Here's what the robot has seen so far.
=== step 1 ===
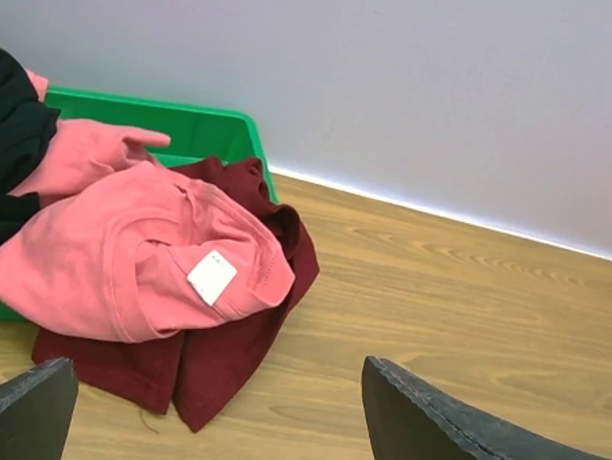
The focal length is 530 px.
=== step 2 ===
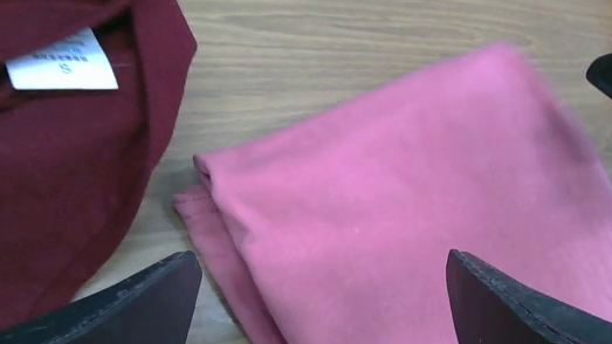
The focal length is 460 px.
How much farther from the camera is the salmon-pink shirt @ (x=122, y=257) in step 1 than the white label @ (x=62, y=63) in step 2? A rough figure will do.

231 millimeters

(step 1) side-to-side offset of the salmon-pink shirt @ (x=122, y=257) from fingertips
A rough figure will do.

Left: 76 millimeters

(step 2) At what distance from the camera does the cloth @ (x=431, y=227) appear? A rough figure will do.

267 millimeters

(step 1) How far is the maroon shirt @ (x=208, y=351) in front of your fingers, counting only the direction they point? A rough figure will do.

156 millimeters

